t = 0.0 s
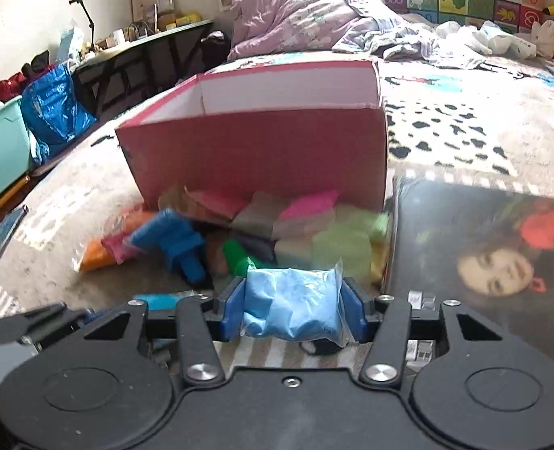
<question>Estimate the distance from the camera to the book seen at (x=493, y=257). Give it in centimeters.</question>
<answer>approximately 17 cm</answer>
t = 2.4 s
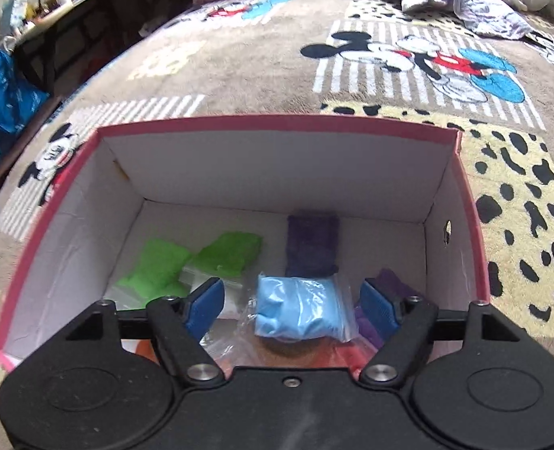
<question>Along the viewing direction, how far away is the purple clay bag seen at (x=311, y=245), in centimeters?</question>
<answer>approximately 23 cm</answer>
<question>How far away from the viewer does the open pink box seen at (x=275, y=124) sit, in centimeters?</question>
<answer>approximately 18 cm</answer>
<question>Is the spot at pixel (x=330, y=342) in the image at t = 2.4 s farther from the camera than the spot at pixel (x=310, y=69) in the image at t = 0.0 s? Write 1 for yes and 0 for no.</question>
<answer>0</answer>
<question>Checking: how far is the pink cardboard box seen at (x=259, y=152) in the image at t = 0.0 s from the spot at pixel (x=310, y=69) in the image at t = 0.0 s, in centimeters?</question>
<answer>approximately 20 cm</answer>
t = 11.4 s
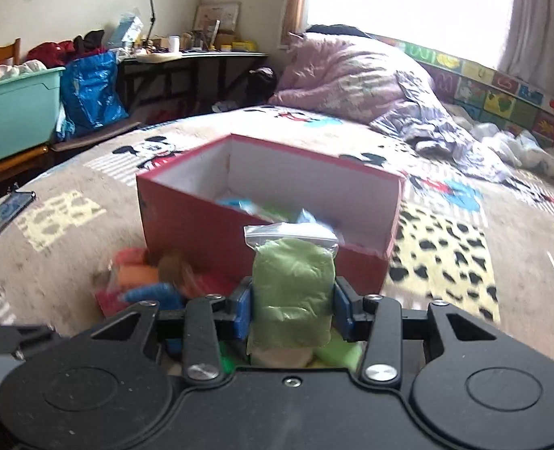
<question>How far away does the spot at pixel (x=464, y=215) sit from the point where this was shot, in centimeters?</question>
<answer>approximately 52 cm</answer>
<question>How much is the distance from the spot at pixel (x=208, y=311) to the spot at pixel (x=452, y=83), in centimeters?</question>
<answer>approximately 173 cm</answer>
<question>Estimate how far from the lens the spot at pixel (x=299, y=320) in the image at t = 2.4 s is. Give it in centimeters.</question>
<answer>approximately 16 cm</answer>
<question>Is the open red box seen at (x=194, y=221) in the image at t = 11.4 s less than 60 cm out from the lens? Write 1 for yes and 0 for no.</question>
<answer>1</answer>
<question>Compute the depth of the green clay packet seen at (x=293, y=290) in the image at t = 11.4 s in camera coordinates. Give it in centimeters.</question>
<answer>approximately 12 cm</answer>
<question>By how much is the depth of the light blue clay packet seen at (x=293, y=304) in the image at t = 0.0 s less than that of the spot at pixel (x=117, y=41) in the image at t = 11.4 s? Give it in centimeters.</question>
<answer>111 cm</answer>
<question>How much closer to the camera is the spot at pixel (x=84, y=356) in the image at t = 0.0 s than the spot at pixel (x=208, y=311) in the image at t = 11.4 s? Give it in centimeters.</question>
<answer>3 cm</answer>
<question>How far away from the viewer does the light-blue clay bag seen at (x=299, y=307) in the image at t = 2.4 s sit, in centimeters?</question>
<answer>approximately 16 cm</answer>
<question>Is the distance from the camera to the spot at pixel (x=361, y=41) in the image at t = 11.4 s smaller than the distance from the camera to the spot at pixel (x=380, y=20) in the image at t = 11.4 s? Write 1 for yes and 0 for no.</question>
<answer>1</answer>
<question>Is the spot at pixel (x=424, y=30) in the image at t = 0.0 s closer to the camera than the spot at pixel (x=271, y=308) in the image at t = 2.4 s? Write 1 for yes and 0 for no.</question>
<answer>0</answer>
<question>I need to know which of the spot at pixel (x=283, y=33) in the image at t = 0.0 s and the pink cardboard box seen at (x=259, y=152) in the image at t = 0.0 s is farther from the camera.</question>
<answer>the spot at pixel (x=283, y=33) in the image at t = 0.0 s</answer>
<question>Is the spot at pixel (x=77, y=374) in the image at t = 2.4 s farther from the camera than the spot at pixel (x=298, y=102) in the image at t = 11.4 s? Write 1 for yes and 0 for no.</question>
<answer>0</answer>
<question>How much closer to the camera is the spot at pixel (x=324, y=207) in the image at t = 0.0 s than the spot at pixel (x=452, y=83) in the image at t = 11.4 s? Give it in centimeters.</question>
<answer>107 cm</answer>
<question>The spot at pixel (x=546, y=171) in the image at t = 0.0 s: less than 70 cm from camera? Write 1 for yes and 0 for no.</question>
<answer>1</answer>
